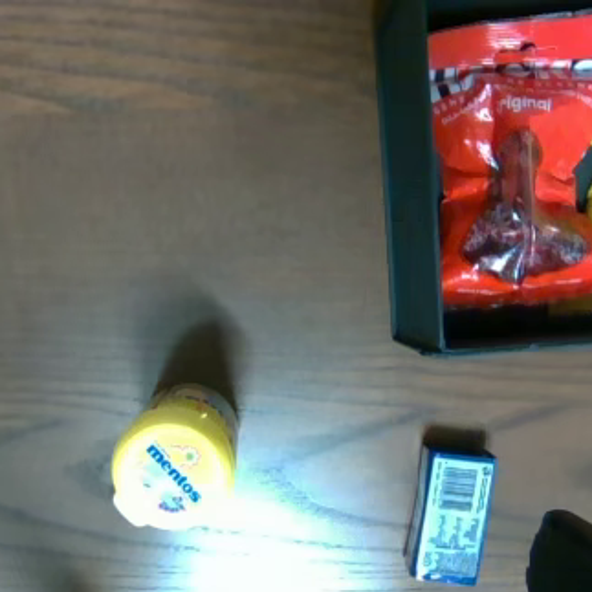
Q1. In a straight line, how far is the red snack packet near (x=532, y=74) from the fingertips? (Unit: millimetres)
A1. 290

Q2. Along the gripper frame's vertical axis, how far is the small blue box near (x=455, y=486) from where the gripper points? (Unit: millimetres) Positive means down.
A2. 156

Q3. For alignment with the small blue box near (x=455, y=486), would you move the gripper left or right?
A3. right

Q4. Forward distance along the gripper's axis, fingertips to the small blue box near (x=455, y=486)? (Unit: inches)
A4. 7.6

